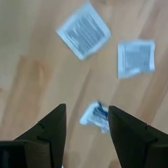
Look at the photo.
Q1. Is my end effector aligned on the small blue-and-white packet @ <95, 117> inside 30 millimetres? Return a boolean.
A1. False

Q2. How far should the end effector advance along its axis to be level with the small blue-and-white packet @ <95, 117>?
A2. I'd say 0.095 metres.

